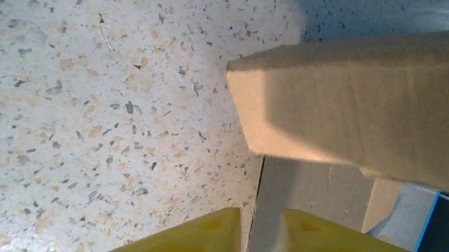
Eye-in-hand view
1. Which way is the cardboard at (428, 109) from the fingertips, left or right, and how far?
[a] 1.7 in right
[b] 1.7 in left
[a]
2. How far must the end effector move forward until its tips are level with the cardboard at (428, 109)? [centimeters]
0.7 cm
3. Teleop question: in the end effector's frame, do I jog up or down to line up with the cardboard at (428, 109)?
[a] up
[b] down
[a]
